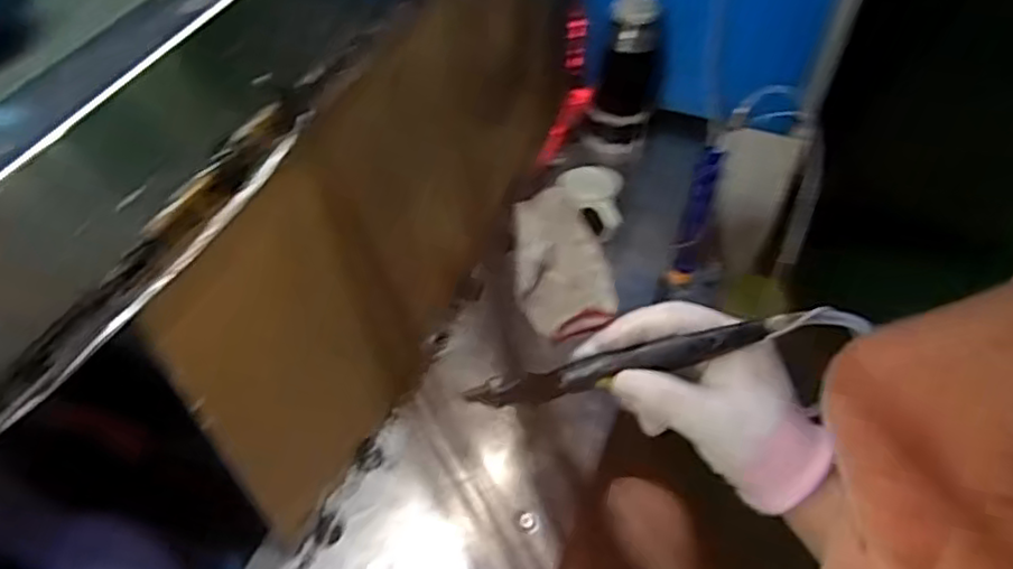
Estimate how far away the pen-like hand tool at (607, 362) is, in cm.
35.8
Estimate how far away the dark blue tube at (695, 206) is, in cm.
77.5
